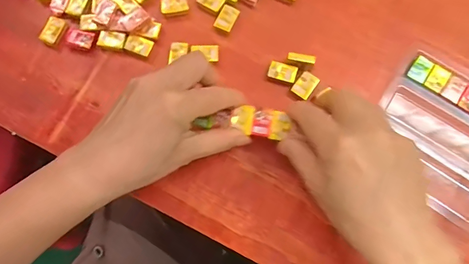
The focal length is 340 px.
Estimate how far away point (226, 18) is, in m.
0.328
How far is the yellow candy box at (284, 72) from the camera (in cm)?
32.3
